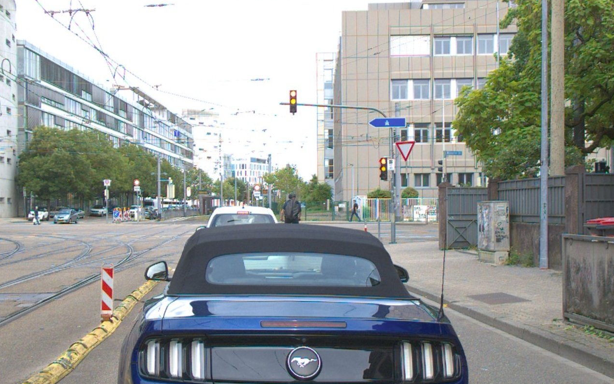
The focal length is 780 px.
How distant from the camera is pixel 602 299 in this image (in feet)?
29.4

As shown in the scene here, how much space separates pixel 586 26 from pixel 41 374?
885 inches

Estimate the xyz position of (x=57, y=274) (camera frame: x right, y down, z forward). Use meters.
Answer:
(-5.53, 1.75, 17.13)

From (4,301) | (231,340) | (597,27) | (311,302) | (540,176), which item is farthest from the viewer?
(597,27)

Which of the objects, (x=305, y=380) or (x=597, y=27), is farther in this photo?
(x=597, y=27)

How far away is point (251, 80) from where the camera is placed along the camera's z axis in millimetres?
27275

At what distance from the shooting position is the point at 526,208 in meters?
17.8

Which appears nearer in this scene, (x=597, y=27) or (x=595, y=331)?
(x=595, y=331)

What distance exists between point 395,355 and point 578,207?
12458 mm

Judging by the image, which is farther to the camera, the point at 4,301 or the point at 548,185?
the point at 548,185

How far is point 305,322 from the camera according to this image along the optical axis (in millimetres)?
3578

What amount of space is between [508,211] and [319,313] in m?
15.1

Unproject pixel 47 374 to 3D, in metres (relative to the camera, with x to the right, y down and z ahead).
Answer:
(-2.21, 1.48, 6.57)

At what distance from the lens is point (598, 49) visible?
2478cm

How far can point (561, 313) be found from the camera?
409 inches

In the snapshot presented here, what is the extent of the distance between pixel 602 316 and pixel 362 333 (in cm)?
621

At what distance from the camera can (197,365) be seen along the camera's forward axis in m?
3.54

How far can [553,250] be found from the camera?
1623 centimetres

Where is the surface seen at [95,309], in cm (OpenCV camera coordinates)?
(-312, 165, 1144)

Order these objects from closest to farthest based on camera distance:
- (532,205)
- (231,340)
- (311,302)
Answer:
(231,340)
(311,302)
(532,205)

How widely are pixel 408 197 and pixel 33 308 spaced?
197 ft

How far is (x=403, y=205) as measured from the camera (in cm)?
6955

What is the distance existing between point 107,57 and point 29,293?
8665mm
